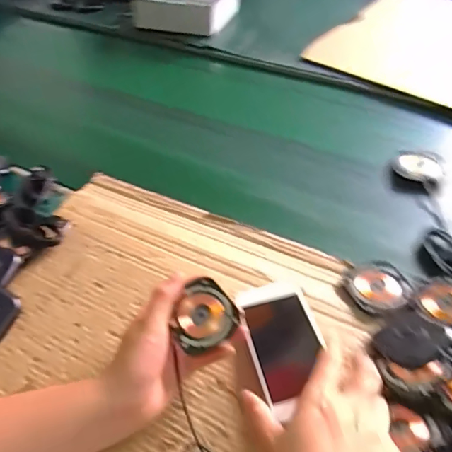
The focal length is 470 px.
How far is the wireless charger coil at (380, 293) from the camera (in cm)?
48.4
